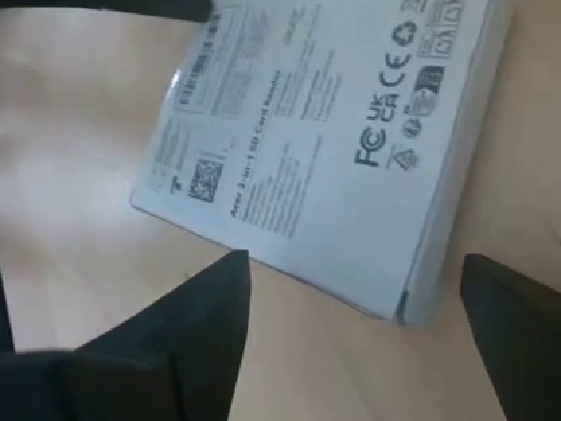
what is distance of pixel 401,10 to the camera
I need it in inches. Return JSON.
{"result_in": 4.2}
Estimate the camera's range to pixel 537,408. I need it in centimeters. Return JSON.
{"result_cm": 7.4}
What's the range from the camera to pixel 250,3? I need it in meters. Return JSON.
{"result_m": 0.149}
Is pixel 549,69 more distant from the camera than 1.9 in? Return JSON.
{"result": true}
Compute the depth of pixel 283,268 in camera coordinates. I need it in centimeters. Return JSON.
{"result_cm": 11.8}
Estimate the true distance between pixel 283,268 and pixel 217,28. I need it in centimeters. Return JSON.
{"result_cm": 9.3}
